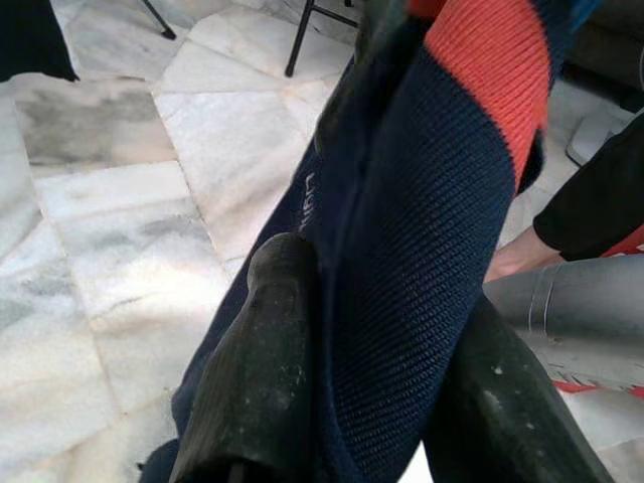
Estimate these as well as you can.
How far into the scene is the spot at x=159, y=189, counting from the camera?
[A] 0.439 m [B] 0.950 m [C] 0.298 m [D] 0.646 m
[B]
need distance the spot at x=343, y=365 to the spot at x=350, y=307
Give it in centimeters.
0.9 cm
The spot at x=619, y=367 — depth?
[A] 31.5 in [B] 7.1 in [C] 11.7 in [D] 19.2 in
[C]
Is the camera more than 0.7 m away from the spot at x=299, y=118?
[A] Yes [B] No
[A]
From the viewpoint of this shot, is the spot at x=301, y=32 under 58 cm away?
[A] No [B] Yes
[A]
